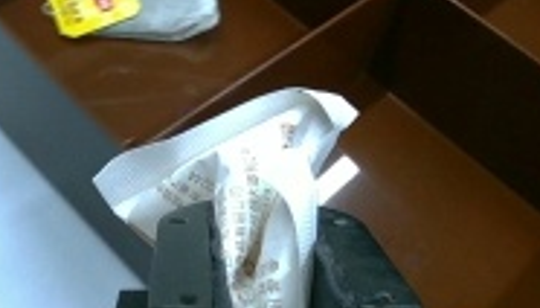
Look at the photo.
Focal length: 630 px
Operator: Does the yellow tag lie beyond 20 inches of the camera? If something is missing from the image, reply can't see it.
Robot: no
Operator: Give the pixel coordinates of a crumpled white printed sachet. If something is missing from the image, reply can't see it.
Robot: (259, 236)
